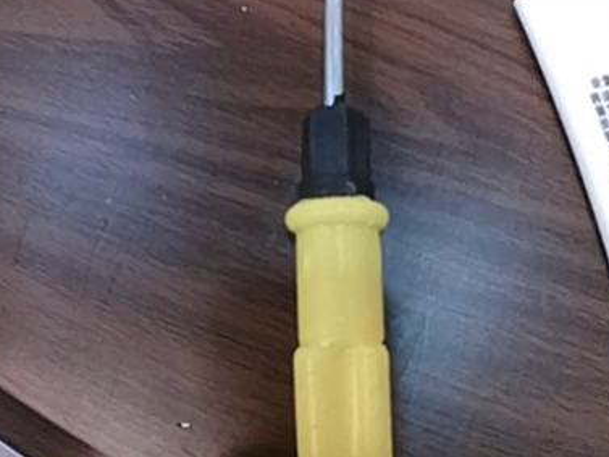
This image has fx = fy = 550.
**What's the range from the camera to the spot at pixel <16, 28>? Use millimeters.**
Roughly 130 millimeters from the viewpoint.

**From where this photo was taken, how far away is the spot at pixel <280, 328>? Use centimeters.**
Roughly 10.8 centimeters from the viewpoint.

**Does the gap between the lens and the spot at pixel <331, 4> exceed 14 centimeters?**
no

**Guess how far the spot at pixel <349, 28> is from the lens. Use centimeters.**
Depth: 11.9 centimeters.

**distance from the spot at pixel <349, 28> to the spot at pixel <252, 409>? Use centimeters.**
roughly 8.5 centimeters

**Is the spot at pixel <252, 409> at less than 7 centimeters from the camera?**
no

